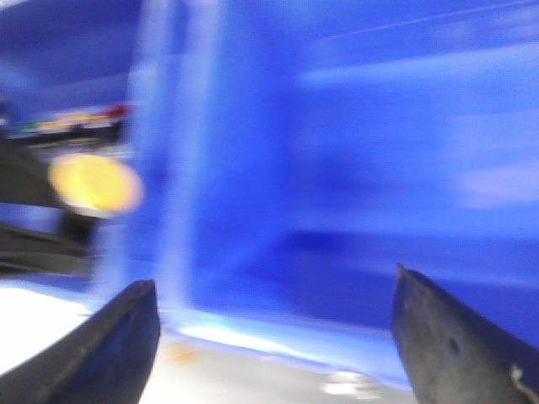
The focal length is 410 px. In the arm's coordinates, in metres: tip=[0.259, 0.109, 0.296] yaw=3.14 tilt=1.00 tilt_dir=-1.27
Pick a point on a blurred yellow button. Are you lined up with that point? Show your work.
Blurred yellow button: at (93, 183)
Spot straight below the gripper: (373, 367)
Gap right in the picture: about -0.117 m
Gap up in the picture: about 0.091 m
Picture right, in the arm's axes = (cos(yaw), sin(yaw)) = (cos(3.14), sin(3.14)) = (-1.000, 0.002)
Picture up, in the arm's axes = (-sin(yaw), cos(yaw)) = (-0.002, -1.000)
Move = gap right * picture right + gap up * picture up = -0.117 * (-1.000, 0.002) + 0.091 * (-0.002, -1.000) = (0.117, -0.091) m
Goal = tip + move = (0.259, 0.109) + (0.117, -0.091) = (0.376, 0.018) m
Length of the move = sqrt(0.117^2 + (-0.091)^2) = 0.148 m
Lined up (within 0.02 m)? 0.148 >= 0.02, so no
